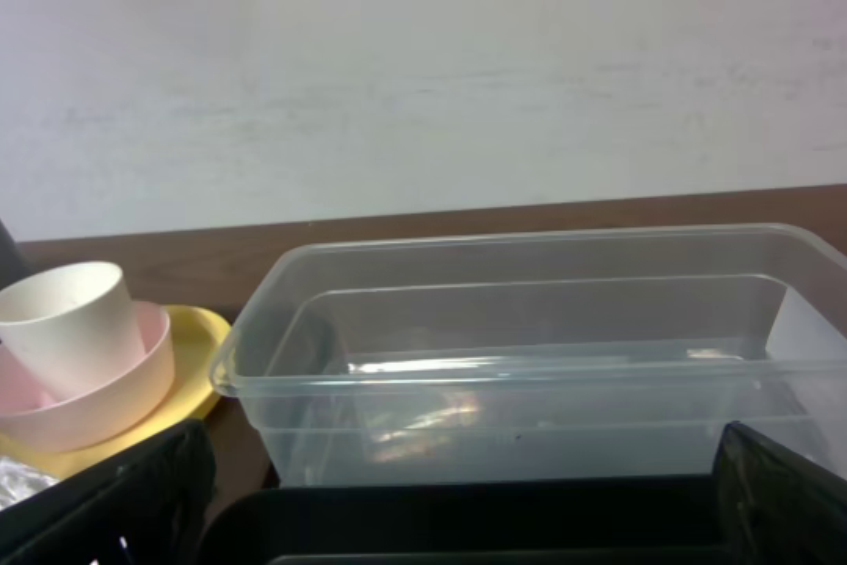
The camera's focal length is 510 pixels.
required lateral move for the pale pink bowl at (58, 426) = Left
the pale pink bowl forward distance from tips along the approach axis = 16 cm
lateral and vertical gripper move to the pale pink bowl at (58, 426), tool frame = Left 23 cm, then down 13 cm
